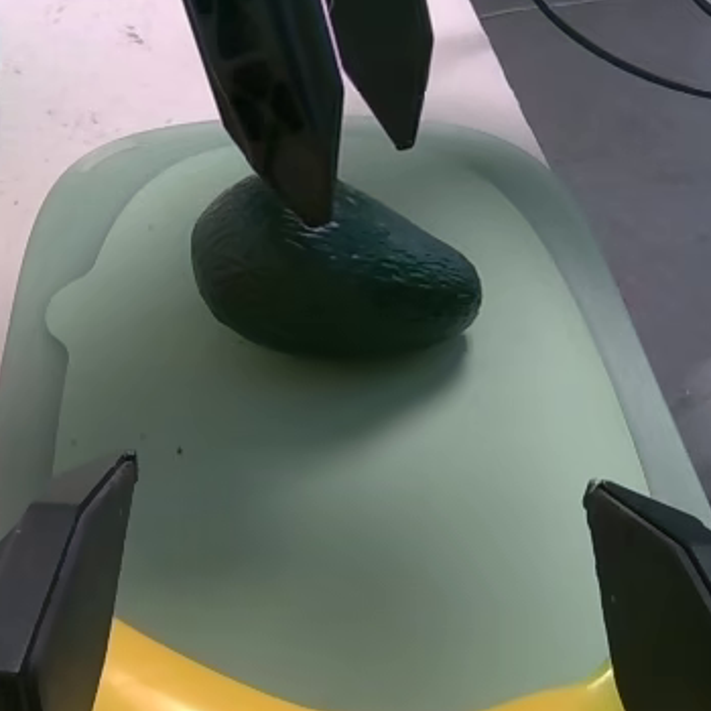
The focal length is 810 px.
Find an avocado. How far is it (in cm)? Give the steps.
Pixel: (364, 285)
Endpoints: (194, 260), (478, 280)
Apparent span = sqrt((478 - 194)**2 + (280 - 260)**2) = 285 px
Real span ~ 9.1 cm
Depth = focal length * real span / apparent span = 810 * 9.1 / 285 = 25.9 cm
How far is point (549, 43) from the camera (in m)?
1.823
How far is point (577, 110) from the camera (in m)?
1.671
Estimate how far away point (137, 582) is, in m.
0.222
